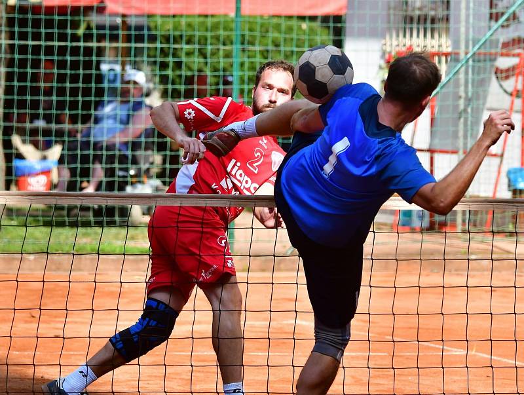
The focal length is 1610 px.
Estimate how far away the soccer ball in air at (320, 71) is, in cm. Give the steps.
Edges: (294, 75), (353, 75)
Actual size ≈ 28.4 cm
Size in the image = 353 - 294 = 59 px
Depth = focal length * actual size / size in the image = 1610 * 28.4 / 59 = 775.0 cm
